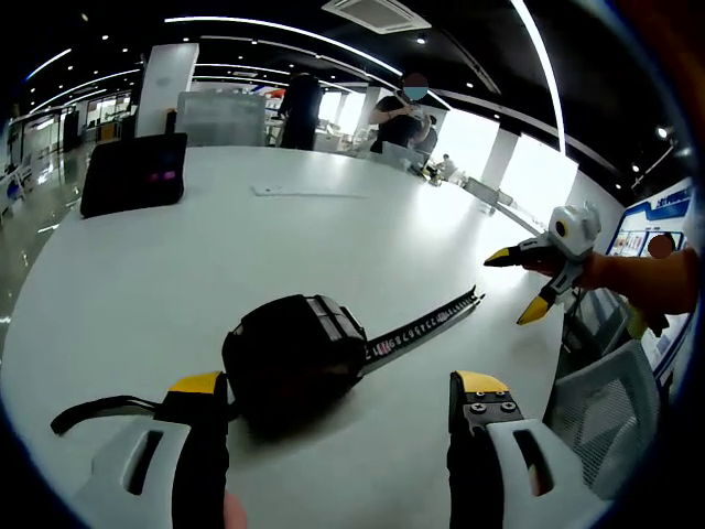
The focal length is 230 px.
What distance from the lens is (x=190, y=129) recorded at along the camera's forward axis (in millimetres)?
714

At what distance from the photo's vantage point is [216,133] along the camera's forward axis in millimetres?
816

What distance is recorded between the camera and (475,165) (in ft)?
14.86

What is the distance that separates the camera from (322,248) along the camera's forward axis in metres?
0.34

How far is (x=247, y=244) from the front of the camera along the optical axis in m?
0.30

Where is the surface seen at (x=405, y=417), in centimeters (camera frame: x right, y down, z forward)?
(5.0, 12.5, 16.2)

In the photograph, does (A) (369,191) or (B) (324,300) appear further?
(A) (369,191)

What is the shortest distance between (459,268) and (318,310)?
39.0 cm

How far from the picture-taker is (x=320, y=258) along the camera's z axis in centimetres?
31.7

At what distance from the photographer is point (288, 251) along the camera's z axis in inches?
12.16

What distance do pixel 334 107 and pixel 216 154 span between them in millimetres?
6352

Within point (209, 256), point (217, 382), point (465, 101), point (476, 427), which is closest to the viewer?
point (476, 427)

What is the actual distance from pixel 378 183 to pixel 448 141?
18.340ft

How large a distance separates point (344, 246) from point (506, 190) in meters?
5.42

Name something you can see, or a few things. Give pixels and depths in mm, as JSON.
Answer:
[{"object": "case", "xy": [292, 353], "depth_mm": 100}]

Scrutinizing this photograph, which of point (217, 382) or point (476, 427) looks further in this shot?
point (217, 382)

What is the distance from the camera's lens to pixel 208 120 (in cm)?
75.9

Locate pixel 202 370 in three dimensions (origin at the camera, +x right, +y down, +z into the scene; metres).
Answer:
(-0.115, 0.082, 0.146)
